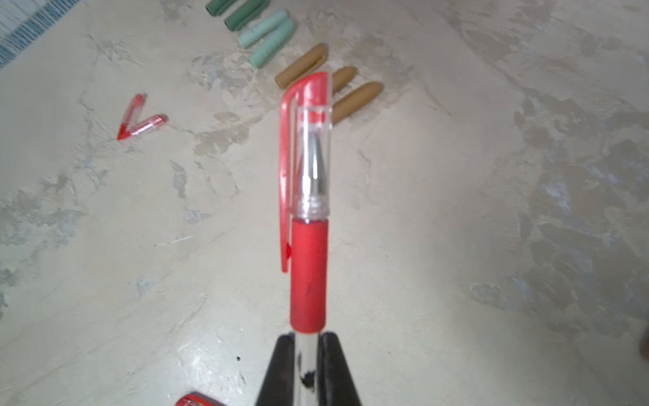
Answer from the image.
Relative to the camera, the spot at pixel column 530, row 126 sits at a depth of 0.263 m.
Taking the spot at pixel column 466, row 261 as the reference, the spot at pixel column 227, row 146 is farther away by 0.057 m.
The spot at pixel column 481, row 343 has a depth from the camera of 0.230 m.
